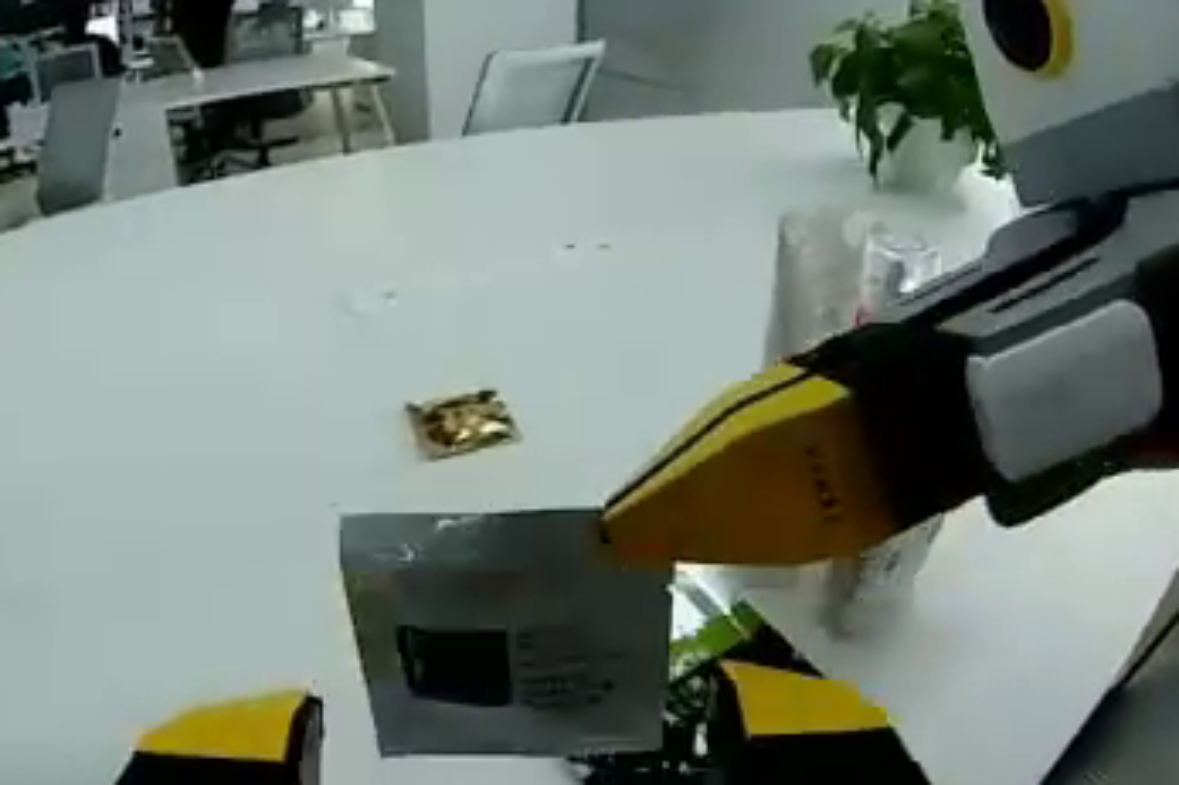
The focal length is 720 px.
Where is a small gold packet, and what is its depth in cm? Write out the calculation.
Pixel: (460, 423)
Edge pixels: (416, 434), (508, 411)
Size in the image = √((508 − 416)² + (434 − 411)²) = 95 px
Real size ≈ 6.3 cm
Distance = focal length × real size / size in the image = 720 × 6.3 / 95 = 47.7 cm
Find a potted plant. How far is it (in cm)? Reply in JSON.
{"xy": [898, 79], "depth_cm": 84.8}
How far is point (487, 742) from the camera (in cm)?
14.2
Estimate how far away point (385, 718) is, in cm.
14.1
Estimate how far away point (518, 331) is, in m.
0.58
